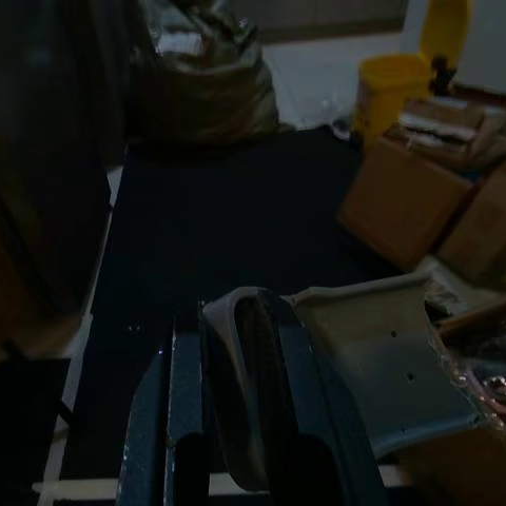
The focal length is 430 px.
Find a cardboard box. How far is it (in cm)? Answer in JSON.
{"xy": [400, 205], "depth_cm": 96.1}
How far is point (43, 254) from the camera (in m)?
0.92
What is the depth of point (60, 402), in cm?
82.7
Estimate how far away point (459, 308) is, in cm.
84.7
